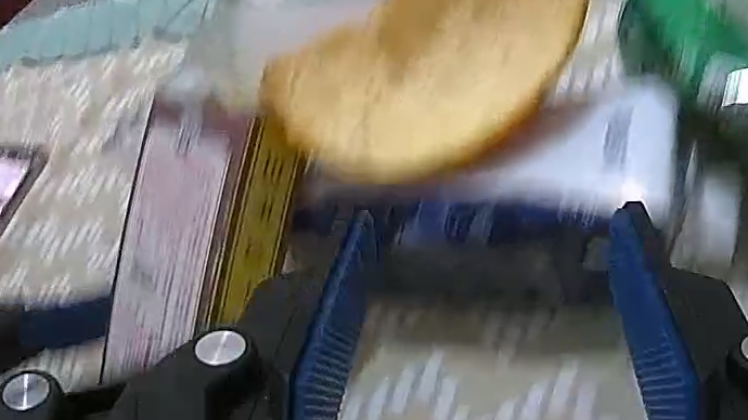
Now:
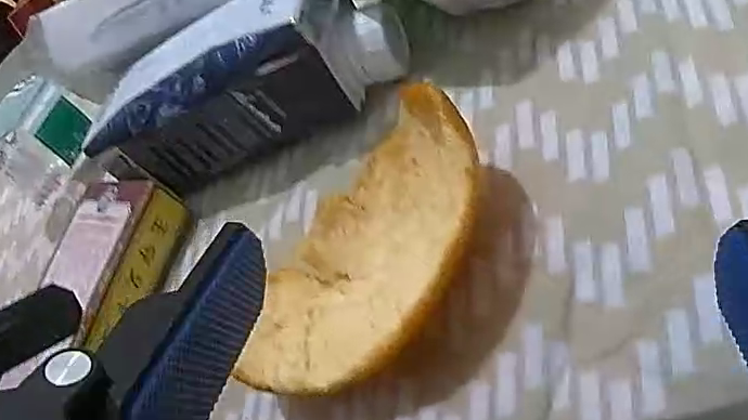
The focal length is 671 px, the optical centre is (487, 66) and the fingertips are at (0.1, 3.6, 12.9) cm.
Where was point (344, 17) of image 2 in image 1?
[693, 196]
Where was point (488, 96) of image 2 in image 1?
out of view
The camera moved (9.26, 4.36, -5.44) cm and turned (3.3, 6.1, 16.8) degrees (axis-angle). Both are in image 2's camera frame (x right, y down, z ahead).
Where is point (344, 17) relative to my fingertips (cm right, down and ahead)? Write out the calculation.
Same point in image 1: (693, 196)
Lens distortion: small
Corrected for the turn = (693, 196) rotated by (-3.3, -6.1, -16.8) degrees = (653, 178)
Shift in x = 653 - 344 = 309 px
Pixels from centre = 653 - 487 = 166 px
Depth = (focal length * move right - pixels from centre * move ahead) / shift = (671 * 9.26 - 166 * (-5.44)) / 309 = (6213.46 - (-903.04)) / 309 = 7116.5 / 309 = 23.0 cm
Right of the camera = (x - centre x) * depth / focal length = (344 - 487) * 23.0 / 671 = -4.9 cm
Down from the camera = (y - centre y) * depth / focal length = (17 - 66) * 23.0 / 671 = -1.7 cm
Offset = (right, down, depth) - fingertips = (-4.9, -1.7, 23.0) - (0.1, 3.6, 12.9) = (-5.0, -5.3, 10.1) cm
Would the fingertips close on that exact spot? no
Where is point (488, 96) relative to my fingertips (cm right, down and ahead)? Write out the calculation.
Same point in image 1: out of view, so can't triangulate
Depth ≈ 21.0 cm
Right of the camera = (x - centre x) * depth / focal length = (488 - 487) * 21.0 / 671 = 0.0 cm
Down from the camera = (y - centre y) * depth / focal length = (96 - 66) * 21.0 / 671 = 0.9 cm
Offset = (right, down, depth) - fingertips = (0.0, 0.9, 21.0) - (0.1, 3.6, 12.9) = (-0.1, -2.7, 8.1) cm
Would the fingertips close on that exact spot? no
